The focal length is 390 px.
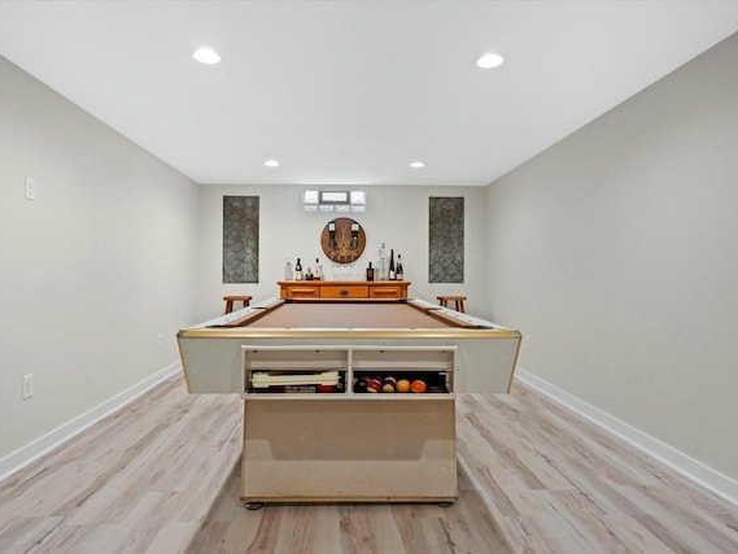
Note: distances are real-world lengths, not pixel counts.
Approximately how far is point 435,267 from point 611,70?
10.4 ft

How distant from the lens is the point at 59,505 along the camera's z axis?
5.89 feet

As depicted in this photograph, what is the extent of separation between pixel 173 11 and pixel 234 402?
2.72 meters

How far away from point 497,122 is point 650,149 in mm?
1017

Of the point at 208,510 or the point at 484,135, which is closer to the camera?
the point at 208,510

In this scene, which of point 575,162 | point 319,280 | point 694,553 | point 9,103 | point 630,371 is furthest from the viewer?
point 319,280

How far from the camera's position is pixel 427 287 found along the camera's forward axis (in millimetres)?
5242

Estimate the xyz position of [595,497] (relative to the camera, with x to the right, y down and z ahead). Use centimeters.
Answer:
(111, 108, 197)

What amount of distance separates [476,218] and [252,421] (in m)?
4.22

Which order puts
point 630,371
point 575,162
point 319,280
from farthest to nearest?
point 319,280 → point 575,162 → point 630,371

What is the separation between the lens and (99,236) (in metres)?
2.94

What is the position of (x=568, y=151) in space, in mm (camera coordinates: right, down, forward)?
(1692, -1070, 3406)

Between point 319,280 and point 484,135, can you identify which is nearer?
point 484,135

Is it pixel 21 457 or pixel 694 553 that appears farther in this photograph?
pixel 21 457

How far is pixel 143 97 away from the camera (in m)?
2.57

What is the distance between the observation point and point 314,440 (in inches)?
72.5

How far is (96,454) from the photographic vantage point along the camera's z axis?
2.31 metres

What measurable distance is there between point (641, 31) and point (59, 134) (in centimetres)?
341

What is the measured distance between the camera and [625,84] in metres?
2.49

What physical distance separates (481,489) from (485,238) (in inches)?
147

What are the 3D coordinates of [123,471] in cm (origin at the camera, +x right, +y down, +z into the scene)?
(-135, 107, 211)

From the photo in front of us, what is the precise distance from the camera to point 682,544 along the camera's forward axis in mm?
1648

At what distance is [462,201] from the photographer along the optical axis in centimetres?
526
